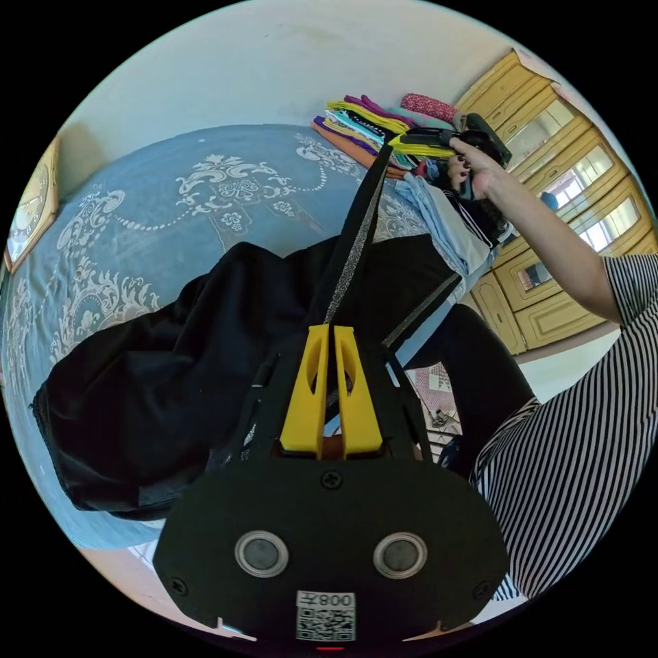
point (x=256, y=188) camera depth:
0.47 m
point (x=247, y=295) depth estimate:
0.30 m
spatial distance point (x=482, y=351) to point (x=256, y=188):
0.87 m
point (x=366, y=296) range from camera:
0.45 m
